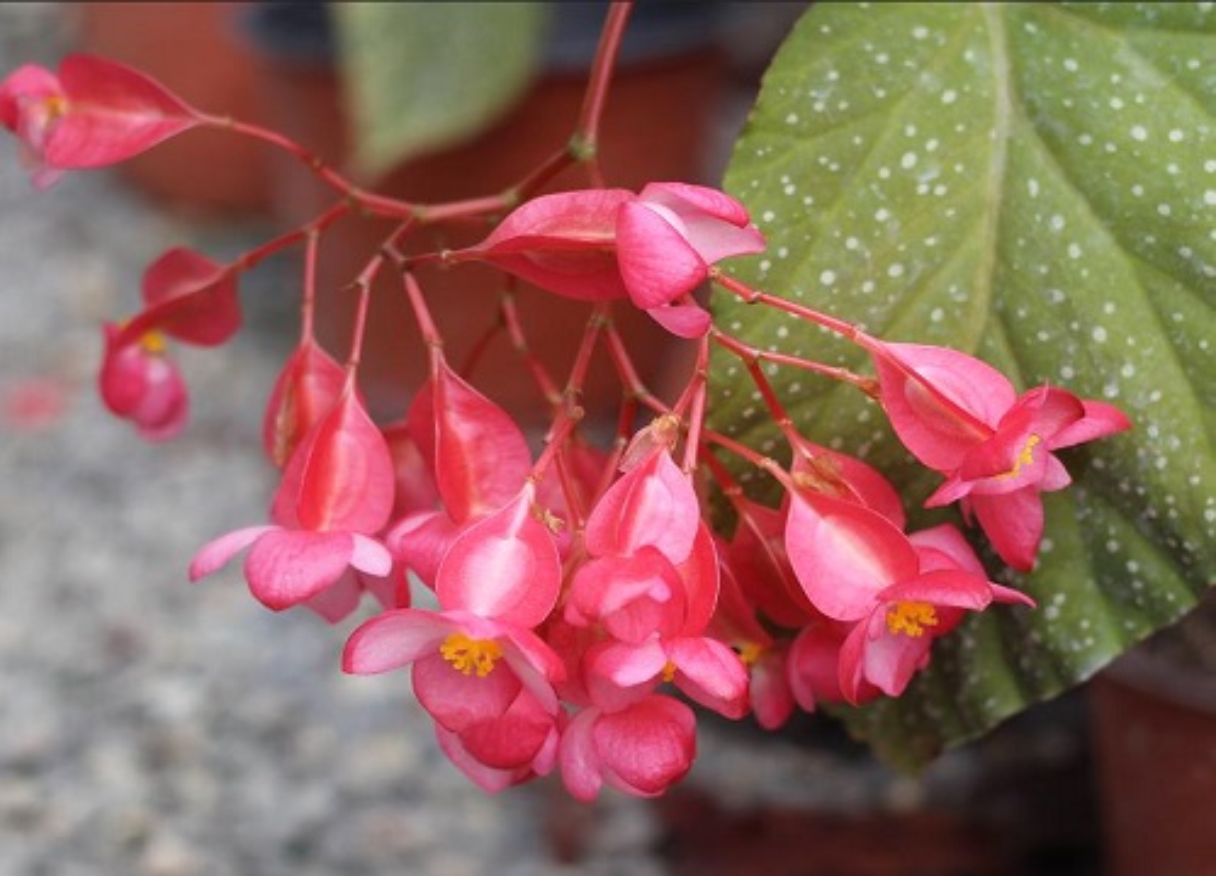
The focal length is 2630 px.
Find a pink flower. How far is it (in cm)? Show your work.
Position in the image: (623, 246)
Edges: (451, 254), (762, 249)
Size in the image = sqrt((762 - 451)**2 + (254 - 249)**2) = 311 px
Actual size ~ 4.6 cm
Distance from the camera = focal length * actual size / size in the image = 2630 * 4.6 / 311 = 38.9 cm
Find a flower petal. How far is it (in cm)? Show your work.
Position in the image: (395, 641)
Edges: (344, 658), (451, 621)
Size in the image = sqrt((451 - 344)**2 + (658 - 621)**2) = 113 px
Actual size ~ 1.6 cm
Distance from the camera = focal length * actual size / size in the image = 2630 * 1.6 / 113 = 37.2 cm
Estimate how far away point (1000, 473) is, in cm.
38.2
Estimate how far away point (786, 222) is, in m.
0.43
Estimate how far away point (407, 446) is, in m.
0.45
